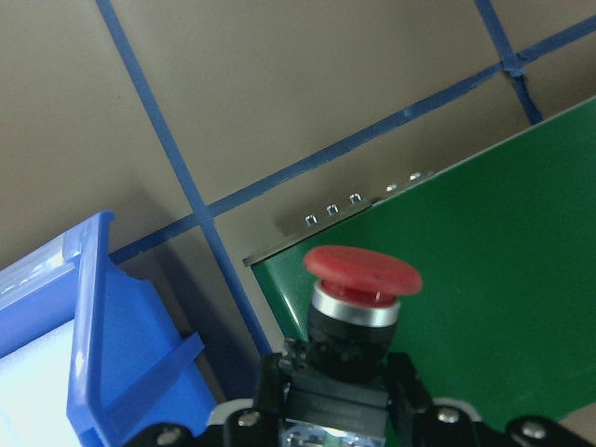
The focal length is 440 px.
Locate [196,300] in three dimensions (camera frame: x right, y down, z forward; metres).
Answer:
(-0.083, 0.058, 0.333)

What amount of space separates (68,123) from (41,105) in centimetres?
2.5

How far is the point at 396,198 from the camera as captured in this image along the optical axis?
0.828 ft

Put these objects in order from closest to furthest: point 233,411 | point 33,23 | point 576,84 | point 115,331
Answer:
point 233,411, point 115,331, point 576,84, point 33,23

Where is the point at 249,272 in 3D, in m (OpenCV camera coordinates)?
(-0.043, 0.036, 0.328)

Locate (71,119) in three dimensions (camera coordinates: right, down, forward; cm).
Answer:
(-17.8, -8.0, 32.9)

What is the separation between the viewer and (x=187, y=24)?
0.316m

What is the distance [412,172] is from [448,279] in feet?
0.306

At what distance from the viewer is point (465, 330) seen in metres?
0.251

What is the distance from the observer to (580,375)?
0.806 feet

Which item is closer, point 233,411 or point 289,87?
point 233,411

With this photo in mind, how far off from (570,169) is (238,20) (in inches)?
9.38

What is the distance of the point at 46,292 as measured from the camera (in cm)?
27.5

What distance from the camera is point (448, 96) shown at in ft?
1.005

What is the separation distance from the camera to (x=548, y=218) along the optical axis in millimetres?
240

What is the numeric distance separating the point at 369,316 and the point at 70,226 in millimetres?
283

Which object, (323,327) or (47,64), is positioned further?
(47,64)

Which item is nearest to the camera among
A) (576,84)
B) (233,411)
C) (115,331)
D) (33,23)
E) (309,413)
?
(233,411)

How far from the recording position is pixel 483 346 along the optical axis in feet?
0.823

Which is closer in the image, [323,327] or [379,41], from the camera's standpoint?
[323,327]

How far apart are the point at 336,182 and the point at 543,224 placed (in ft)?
0.450

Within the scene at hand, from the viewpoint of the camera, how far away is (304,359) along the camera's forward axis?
149 millimetres

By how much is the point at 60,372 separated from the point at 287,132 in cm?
24.8
